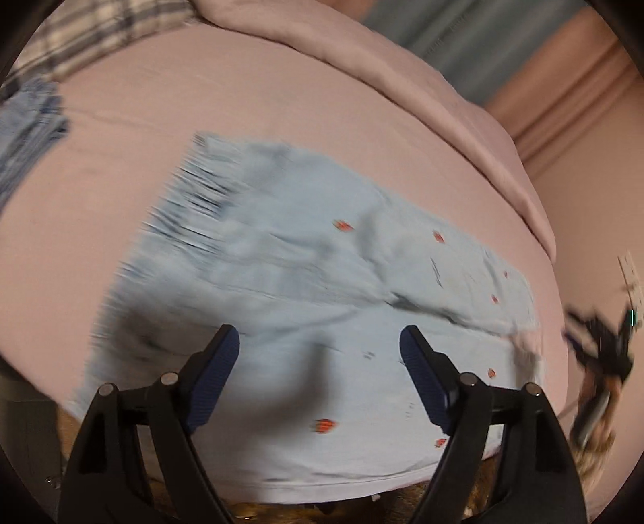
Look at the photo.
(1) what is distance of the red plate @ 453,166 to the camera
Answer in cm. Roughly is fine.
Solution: This image doesn't seem to have a red plate in it.
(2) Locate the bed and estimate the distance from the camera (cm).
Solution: 281,105, 27 centimeters
